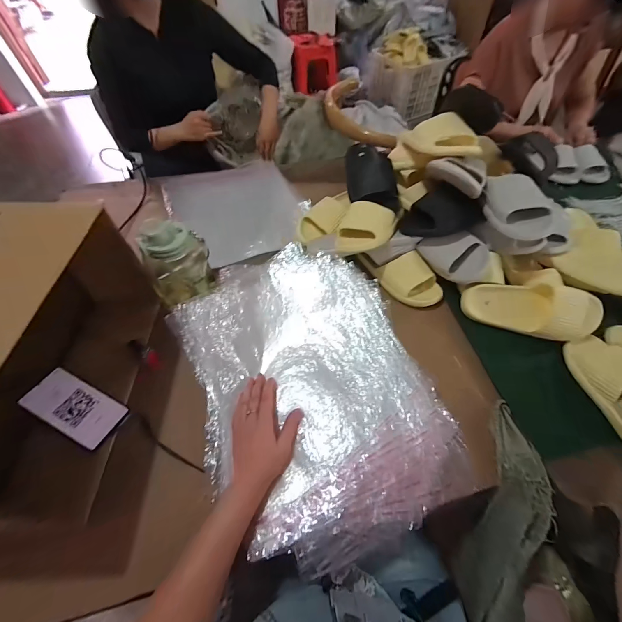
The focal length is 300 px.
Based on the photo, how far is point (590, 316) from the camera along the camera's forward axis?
0.567 meters

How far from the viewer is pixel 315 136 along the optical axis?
3.378ft

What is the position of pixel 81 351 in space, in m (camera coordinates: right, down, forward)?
(-0.414, 0.071, 0.555)

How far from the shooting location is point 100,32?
2.706 feet

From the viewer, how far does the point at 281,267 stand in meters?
0.608

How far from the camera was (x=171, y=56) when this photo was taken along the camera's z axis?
95.7 cm

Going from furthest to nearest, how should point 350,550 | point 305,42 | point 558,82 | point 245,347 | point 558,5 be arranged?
point 305,42
point 558,82
point 558,5
point 245,347
point 350,550

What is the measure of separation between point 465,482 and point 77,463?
1.936ft

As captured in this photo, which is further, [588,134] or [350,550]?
[588,134]

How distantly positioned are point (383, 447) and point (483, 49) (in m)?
1.273

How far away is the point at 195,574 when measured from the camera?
37.0cm

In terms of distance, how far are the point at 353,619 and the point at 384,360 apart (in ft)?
1.039

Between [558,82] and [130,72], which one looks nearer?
[130,72]

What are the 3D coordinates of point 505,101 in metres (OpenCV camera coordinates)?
(0.680, -0.732, 0.980)

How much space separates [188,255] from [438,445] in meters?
0.515

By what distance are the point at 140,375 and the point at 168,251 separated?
23.0cm

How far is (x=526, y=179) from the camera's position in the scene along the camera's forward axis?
57.6 centimetres

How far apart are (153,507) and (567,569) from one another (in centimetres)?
98.0

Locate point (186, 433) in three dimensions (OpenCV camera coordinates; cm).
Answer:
(-21.0, 20.5, 51.8)

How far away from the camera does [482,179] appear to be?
565 mm

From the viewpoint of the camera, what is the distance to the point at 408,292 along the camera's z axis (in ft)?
2.124

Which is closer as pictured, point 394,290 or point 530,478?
point 530,478

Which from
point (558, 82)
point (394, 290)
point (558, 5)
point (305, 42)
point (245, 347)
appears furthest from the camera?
point (305, 42)
